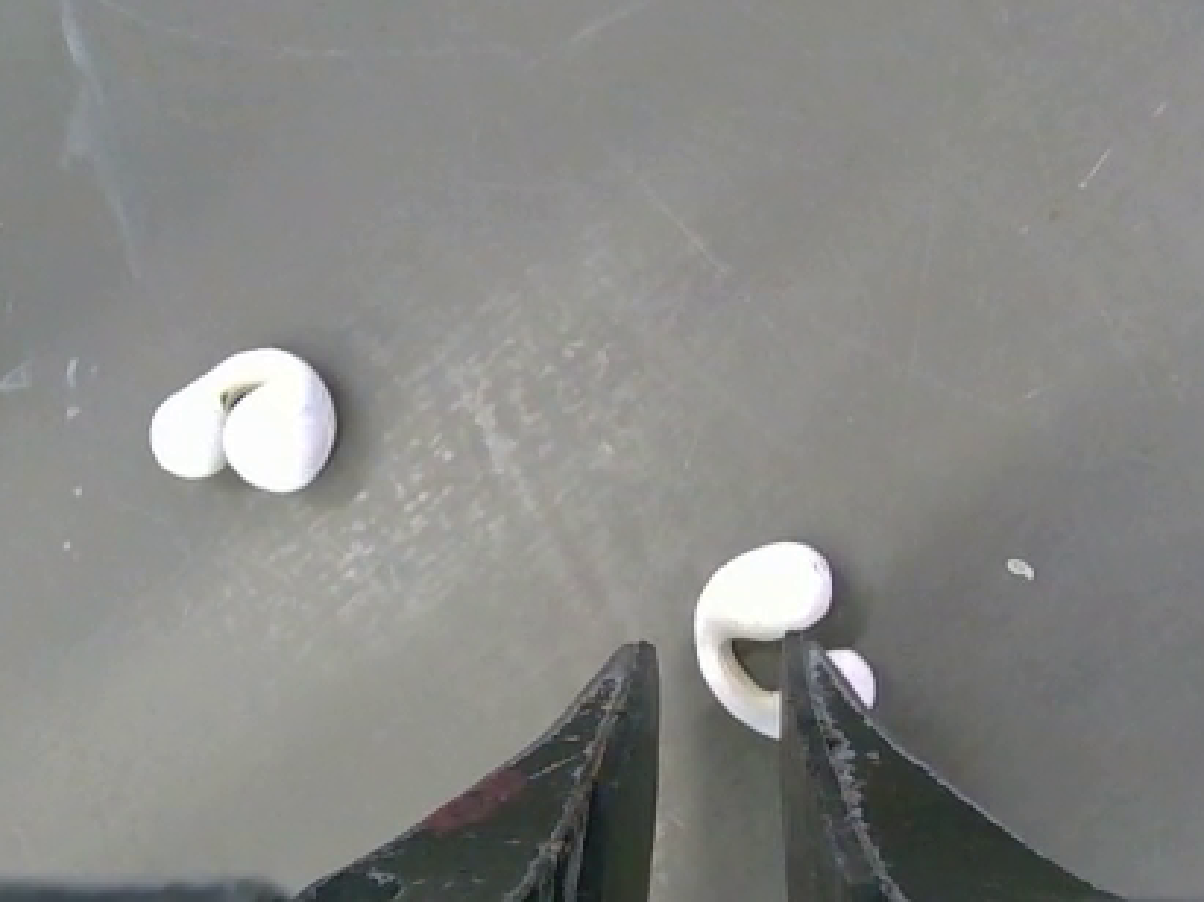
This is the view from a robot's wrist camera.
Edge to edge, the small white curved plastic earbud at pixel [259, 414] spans 2.6cm.
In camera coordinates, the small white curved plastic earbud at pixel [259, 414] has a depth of 17.0cm.
